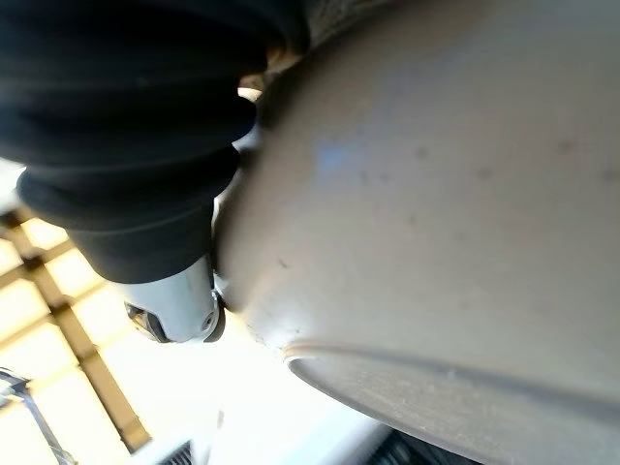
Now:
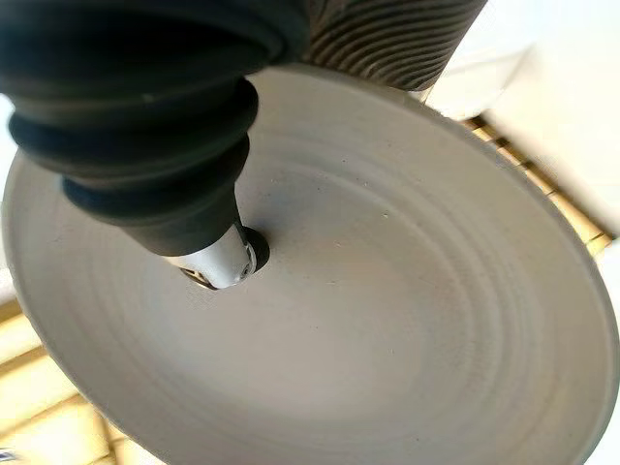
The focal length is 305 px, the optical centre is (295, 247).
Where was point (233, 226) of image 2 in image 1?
on the gripper
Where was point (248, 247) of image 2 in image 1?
on the gripper
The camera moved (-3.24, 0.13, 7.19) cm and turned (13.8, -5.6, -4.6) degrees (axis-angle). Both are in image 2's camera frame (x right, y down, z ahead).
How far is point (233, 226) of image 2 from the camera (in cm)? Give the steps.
Same point in image 1: it moves with the camera, so can't triangulate
Depth by eye: about 9.5 cm
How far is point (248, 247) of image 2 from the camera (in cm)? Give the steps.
Same point in image 1: it moves with the camera, so can't triangulate
Depth by eye: about 10.8 cm
